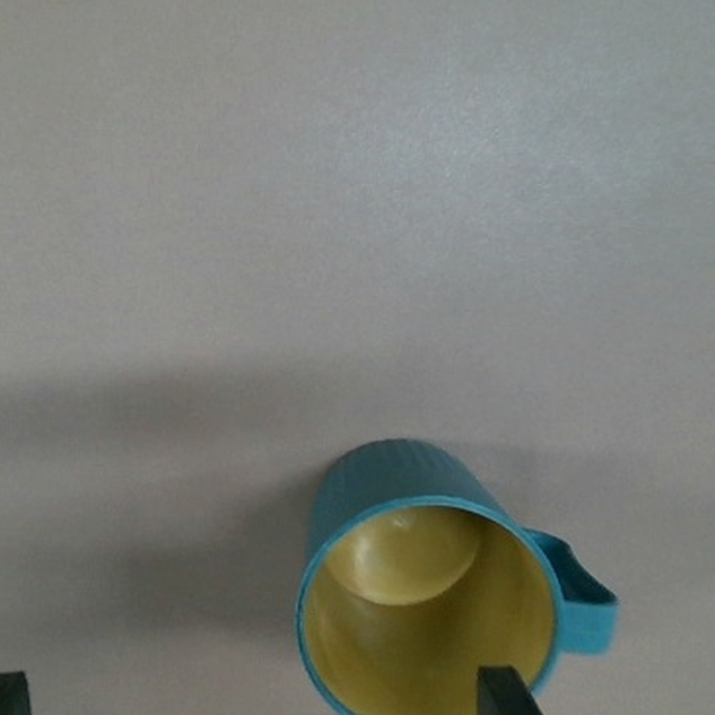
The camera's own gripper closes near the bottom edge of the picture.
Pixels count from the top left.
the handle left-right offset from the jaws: right: 4 inches
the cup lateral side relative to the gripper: right
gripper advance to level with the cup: 6 inches
